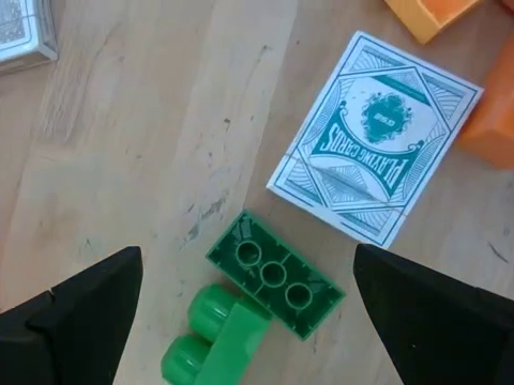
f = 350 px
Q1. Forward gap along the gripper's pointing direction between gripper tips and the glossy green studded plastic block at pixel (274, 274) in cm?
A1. 5.4

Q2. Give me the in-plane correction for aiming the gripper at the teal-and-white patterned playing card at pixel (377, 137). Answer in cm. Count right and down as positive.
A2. +6.9, -2.5

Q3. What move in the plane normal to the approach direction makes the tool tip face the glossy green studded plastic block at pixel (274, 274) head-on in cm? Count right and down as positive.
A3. +2.0, +4.1

